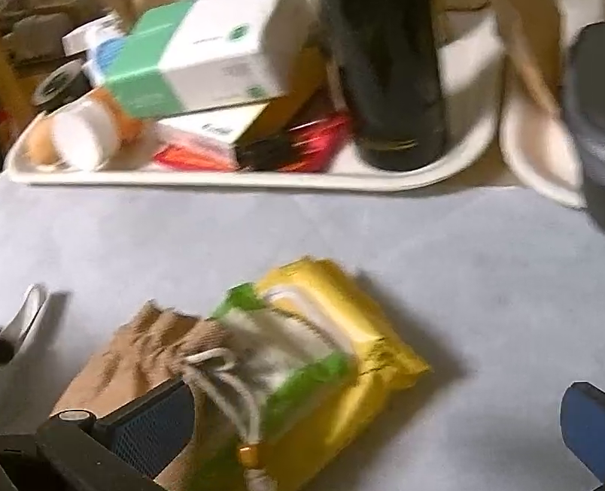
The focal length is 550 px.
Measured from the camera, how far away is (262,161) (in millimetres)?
365

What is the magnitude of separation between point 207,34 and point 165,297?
17.0 centimetres

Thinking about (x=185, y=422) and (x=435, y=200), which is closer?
(x=185, y=422)

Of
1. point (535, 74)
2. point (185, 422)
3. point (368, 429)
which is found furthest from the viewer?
point (535, 74)

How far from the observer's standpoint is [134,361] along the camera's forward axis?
0.212 meters

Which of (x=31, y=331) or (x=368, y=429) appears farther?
(x=31, y=331)

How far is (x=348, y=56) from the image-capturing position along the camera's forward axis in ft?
0.989

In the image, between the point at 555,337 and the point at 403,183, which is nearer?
the point at 555,337

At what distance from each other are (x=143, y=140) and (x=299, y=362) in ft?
0.933

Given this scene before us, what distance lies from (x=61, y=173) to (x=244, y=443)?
0.321 metres

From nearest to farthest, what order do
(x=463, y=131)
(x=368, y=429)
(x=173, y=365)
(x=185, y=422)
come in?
1. (x=185, y=422)
2. (x=173, y=365)
3. (x=368, y=429)
4. (x=463, y=131)

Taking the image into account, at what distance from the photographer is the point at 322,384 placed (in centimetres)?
21.8

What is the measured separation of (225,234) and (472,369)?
0.570 ft

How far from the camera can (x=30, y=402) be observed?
308 millimetres

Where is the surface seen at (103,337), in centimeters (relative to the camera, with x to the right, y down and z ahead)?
(-12.0, 5.4, 32.2)

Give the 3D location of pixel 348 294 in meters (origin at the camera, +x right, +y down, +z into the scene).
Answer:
(0.021, 0.022, 0.260)

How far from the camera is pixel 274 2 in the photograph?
342 mm

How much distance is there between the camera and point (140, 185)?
40.7 centimetres

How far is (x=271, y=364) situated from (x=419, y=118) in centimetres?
17.7

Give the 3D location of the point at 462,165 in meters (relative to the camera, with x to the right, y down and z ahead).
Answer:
(0.091, -0.046, 0.313)

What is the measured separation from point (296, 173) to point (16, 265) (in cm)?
22.7

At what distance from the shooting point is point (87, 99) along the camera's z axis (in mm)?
401

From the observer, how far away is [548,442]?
21.4 centimetres
